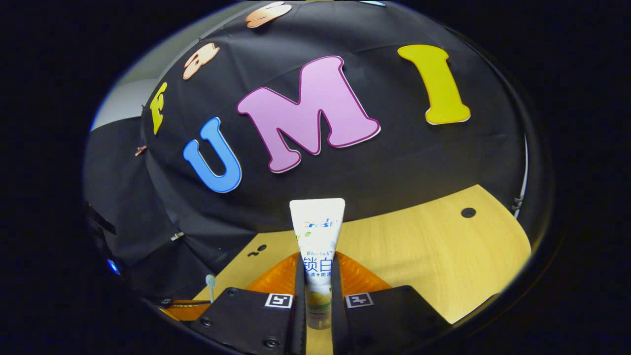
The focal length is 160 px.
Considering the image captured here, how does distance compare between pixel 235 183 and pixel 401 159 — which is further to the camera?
pixel 235 183

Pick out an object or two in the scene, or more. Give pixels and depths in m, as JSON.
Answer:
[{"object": "toothpaste", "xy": [316, 237], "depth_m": 0.117}]

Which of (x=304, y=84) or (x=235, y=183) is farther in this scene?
(x=235, y=183)

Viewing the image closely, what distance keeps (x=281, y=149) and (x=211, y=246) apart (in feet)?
2.836

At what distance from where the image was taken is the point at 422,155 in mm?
377

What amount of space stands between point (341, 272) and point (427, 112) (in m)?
0.454

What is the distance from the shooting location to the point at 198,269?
0.672m

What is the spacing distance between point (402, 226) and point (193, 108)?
2.987 ft

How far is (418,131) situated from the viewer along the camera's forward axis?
13.61 inches

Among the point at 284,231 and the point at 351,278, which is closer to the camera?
the point at 351,278

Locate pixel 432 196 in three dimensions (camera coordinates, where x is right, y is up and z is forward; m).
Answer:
(0.403, -0.058, 0.438)

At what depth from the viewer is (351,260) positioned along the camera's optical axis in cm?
11.7

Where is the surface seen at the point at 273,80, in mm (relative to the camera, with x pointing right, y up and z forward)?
(-119, 326, 350)

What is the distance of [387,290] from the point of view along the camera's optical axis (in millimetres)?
61

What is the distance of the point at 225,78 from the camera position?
1.176 ft

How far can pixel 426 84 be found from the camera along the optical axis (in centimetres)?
26.0

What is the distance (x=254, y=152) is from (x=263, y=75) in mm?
284

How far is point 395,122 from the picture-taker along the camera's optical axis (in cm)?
35.1
